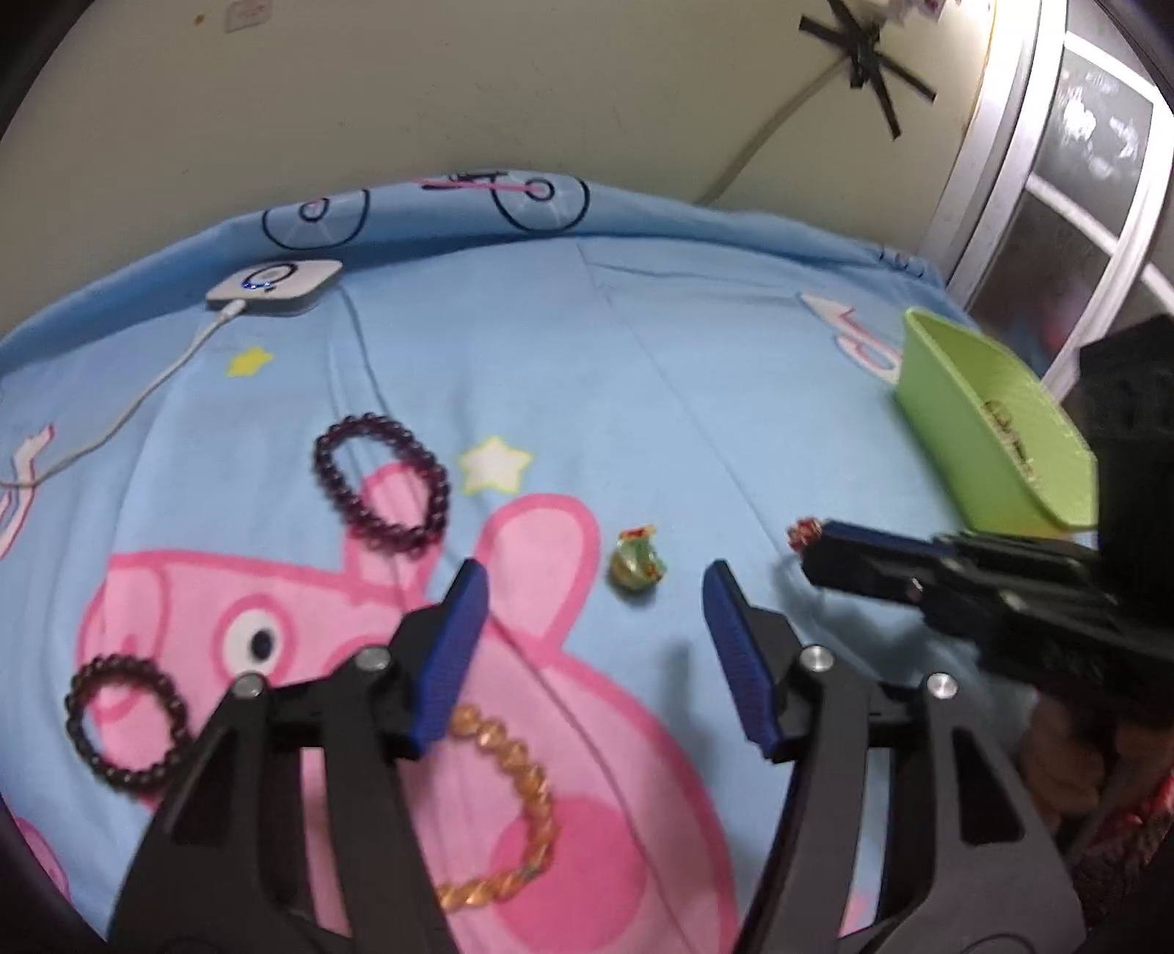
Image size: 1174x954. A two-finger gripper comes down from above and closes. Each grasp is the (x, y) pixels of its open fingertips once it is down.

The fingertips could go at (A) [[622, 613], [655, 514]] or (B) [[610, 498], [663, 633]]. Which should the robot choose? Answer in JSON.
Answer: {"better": "B", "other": "slips"}

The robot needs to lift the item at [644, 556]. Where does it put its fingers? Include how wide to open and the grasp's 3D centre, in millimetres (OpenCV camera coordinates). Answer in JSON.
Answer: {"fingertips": [[610, 495], [664, 636]], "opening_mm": 54, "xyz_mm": [14, 31, 145]}

